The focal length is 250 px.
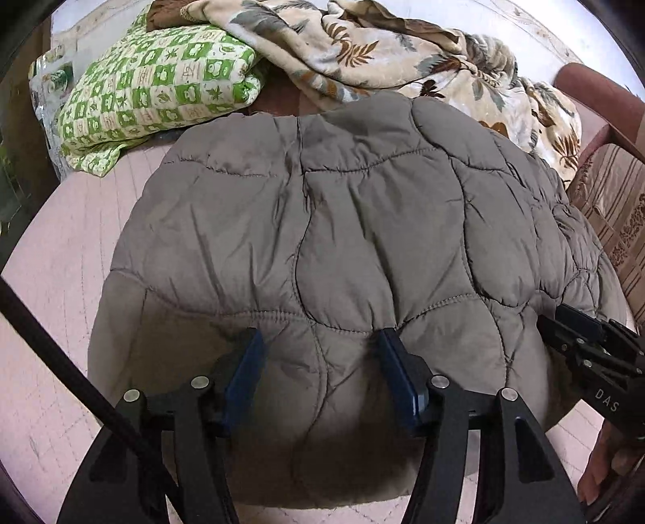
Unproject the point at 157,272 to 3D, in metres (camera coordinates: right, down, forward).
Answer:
(-0.093, 0.002, 0.119)

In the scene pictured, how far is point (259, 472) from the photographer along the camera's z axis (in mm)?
78

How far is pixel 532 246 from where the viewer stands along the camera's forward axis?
109 millimetres

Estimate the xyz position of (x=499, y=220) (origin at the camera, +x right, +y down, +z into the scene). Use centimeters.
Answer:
(10.3, -2.8, 11.5)

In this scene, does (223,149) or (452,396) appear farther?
(223,149)

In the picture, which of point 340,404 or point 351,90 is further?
point 351,90

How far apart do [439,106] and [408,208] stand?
108mm

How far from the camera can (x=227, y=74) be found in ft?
0.807

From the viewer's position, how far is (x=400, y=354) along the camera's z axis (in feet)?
0.296

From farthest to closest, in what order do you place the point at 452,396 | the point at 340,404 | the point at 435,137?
the point at 435,137, the point at 340,404, the point at 452,396

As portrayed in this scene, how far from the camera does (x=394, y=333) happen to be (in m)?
0.104

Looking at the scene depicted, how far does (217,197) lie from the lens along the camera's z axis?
0.140 m

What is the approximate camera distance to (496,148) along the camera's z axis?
0.445 ft

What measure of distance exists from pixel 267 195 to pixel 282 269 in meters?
0.050

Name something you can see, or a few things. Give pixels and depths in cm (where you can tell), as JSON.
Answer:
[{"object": "crumpled leaf-print blanket", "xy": [383, 53]}, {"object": "striped cushion", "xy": [613, 210]}, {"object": "pink mattress", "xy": [61, 262]}, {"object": "green checked pillow", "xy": [161, 81]}, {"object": "grey quilted jacket", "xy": [343, 222], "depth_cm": 12.9}, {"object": "black cable", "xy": [61, 363]}]

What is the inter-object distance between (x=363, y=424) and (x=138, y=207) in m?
0.192

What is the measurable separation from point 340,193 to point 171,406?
0.131 meters

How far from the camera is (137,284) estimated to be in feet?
0.382
